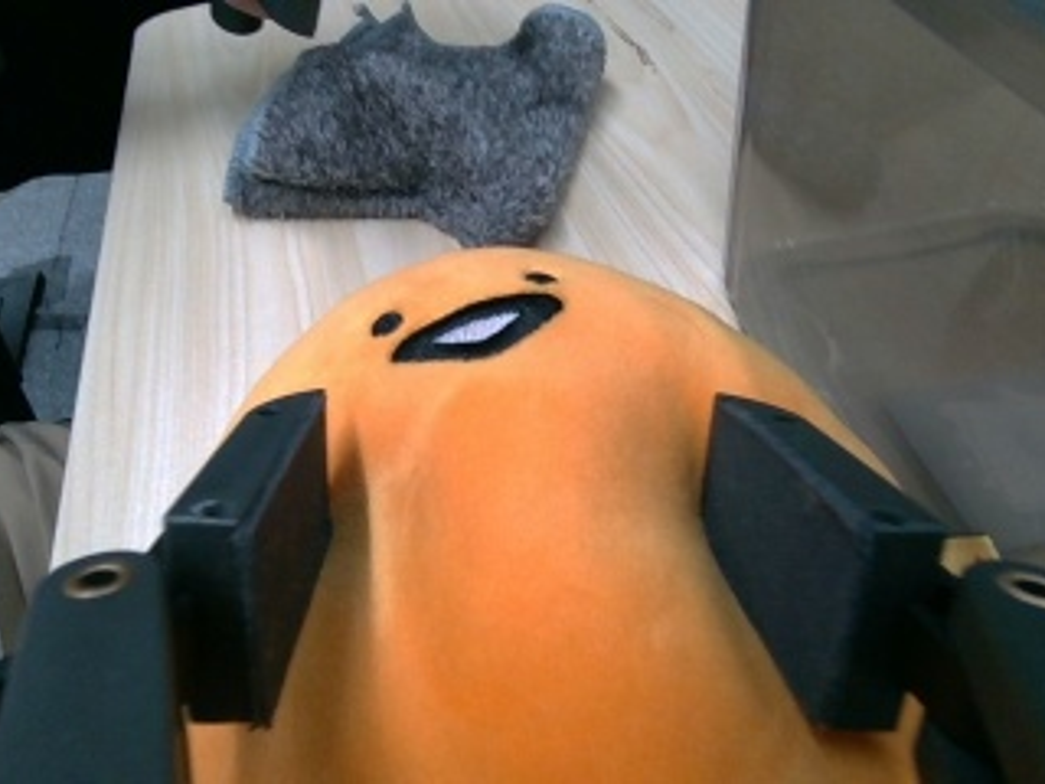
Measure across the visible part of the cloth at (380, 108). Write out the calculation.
Actual span ~ 12.6 cm
Edge pixels: (270, 94), (581, 134)
Span in pixels = sqrt((581 - 270)**2 + (134 - 94)**2) = 314 px
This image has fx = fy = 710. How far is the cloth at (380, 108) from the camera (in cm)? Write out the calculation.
Distance = focal length * actual span / span in pixels = 710 * 12.6 / 314 = 28.5 cm
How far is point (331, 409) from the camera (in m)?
0.123
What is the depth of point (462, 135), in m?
0.255
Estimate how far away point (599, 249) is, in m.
0.261
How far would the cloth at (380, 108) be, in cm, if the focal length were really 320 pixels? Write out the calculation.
Distance = focal length * actual span / span in pixels = 320 * 12.6 / 314 = 12.8 cm
